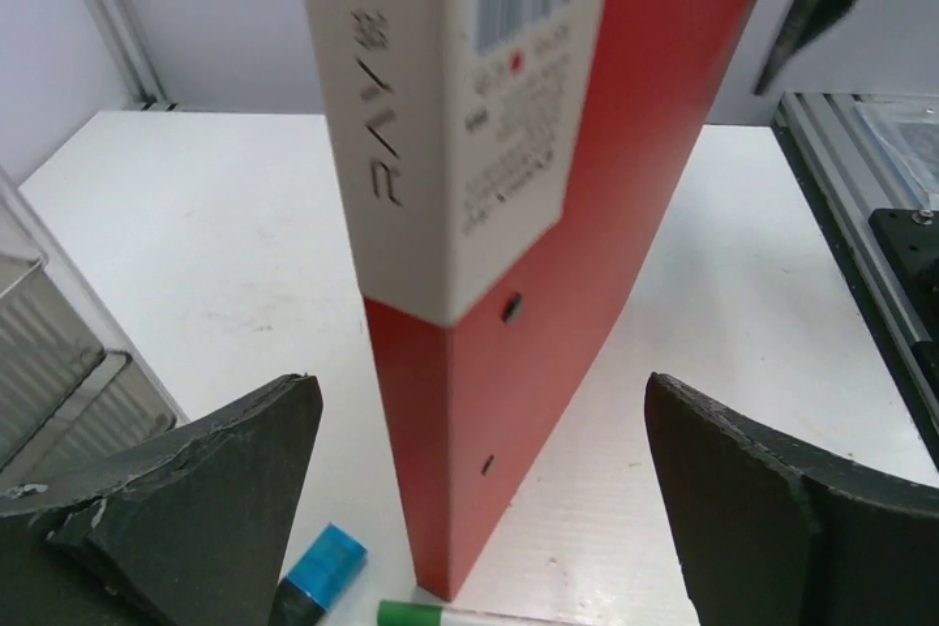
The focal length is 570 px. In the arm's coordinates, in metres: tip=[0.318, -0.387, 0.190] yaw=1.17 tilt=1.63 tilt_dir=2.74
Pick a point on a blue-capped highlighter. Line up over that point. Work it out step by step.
Blue-capped highlighter: at (320, 577)
Spot straight below the gripper: (473, 492)
Offset right in the image ≈ -0.070 m
Offset up in the image ≈ 0.004 m
Image right, in the arm's axes = (cos(yaw), sin(yaw)) = (cos(1.17), sin(1.17)) = (0.390, 0.921)
Image up, in the arm's axes = (-sin(yaw), cos(yaw)) = (-0.921, 0.390)
Move = offset right · image right + offset up · image up = -0.070 · (0.390, 0.921) + 0.004 · (-0.921, 0.390) = (-0.031, -0.063) m
Goal = tip + move = (0.318, -0.387) + (-0.031, -0.063) = (0.287, -0.450) m
Length of the move = √((-0.031)² + (-0.063)²) = 0.070 m
Lined up before the move (within 0.02 m)? 0.070 ≥ 0.02, so no
